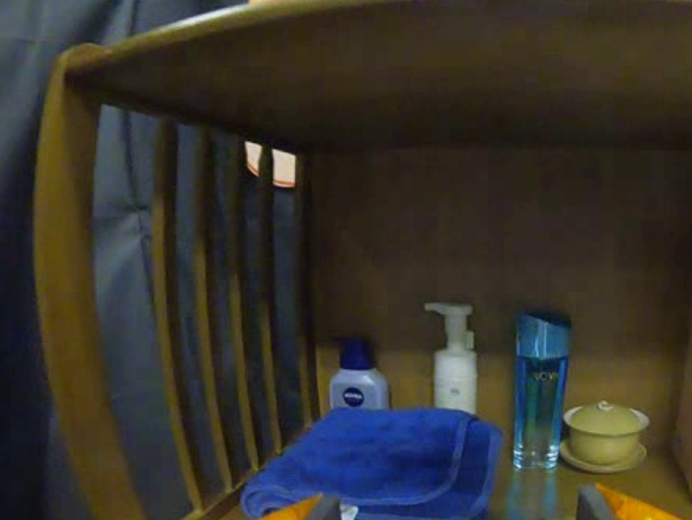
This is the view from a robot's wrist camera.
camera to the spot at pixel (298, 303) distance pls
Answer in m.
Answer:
around 0.569m
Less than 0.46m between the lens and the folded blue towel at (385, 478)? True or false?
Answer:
true
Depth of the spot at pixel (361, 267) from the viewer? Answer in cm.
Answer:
around 57.8cm
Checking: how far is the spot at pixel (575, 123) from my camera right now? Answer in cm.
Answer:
around 39.0cm
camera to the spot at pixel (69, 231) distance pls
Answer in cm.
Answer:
around 27.5cm
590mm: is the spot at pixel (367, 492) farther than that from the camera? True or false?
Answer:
false
